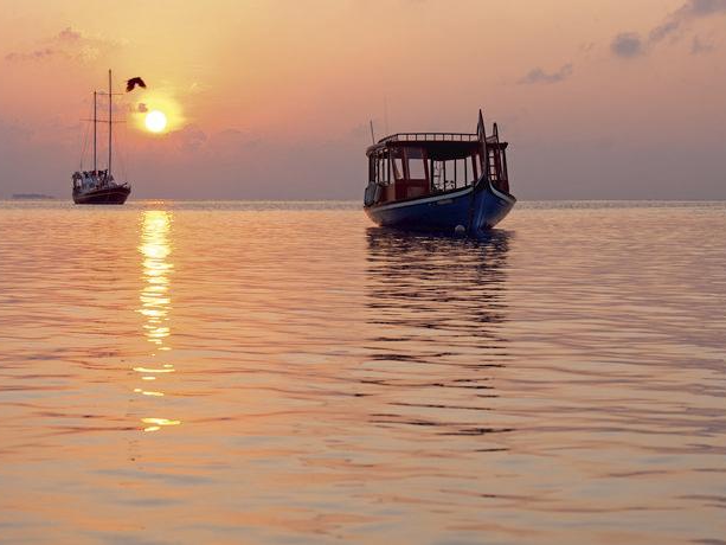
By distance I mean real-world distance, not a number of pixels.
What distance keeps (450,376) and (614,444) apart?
430 centimetres

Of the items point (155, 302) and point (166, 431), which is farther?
point (155, 302)

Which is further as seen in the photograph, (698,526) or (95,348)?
(95,348)

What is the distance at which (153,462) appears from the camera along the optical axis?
9.74 metres

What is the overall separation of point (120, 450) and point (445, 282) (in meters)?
21.4

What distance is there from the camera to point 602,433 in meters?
11.0

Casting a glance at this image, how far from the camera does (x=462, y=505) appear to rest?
8418 millimetres

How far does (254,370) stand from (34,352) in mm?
3402

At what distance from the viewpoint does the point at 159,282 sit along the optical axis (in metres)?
31.7

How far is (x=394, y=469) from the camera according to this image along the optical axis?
951 centimetres

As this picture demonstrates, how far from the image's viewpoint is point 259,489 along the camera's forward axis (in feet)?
29.1

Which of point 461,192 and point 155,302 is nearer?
point 155,302

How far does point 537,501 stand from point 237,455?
261 centimetres

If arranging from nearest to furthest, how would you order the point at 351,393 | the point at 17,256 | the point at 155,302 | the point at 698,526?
1. the point at 698,526
2. the point at 351,393
3. the point at 155,302
4. the point at 17,256

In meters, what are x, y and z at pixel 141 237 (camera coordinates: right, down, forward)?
(-11.66, -1.84, 69.06)

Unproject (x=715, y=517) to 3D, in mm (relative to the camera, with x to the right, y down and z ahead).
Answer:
(2193, 1520, 8169)

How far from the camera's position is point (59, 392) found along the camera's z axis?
13263 mm

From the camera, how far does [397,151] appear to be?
6620 cm

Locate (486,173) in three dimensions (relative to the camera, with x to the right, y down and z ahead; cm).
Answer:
(562, -452, 5997)

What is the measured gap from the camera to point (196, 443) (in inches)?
413

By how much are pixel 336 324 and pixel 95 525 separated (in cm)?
1317

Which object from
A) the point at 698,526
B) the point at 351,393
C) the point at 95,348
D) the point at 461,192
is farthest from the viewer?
the point at 461,192

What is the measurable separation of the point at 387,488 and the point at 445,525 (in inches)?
41.3
